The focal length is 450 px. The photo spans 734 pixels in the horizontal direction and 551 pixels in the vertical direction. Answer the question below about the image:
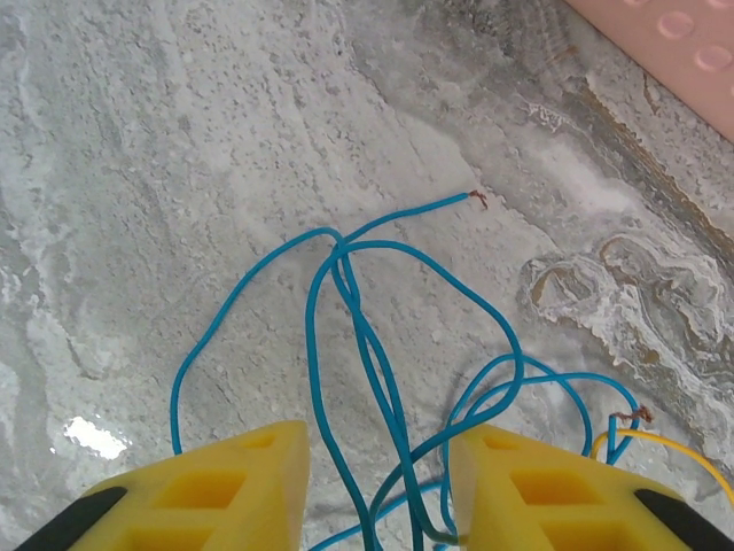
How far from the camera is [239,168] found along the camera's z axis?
0.420 ft

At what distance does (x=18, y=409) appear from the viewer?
119 mm

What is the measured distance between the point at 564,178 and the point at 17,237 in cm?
16.0

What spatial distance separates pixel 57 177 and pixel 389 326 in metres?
0.100

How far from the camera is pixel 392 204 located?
0.135 m

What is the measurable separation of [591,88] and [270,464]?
14.6cm

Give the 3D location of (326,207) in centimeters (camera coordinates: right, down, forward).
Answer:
(-1.4, -2.0, 13.2)

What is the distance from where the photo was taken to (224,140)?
127 mm

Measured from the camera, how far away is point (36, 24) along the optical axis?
12.0cm

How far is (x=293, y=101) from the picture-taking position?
0.428 feet

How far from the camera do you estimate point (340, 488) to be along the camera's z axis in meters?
0.132

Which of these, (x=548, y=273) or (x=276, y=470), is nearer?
(x=276, y=470)

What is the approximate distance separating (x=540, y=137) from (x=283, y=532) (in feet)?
0.425

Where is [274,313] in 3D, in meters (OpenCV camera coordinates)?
(-0.028, 0.011, 0.129)

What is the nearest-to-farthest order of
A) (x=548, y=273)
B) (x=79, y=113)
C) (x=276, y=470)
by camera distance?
(x=276, y=470), (x=79, y=113), (x=548, y=273)

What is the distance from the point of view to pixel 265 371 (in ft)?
0.422

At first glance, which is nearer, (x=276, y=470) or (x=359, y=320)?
(x=276, y=470)
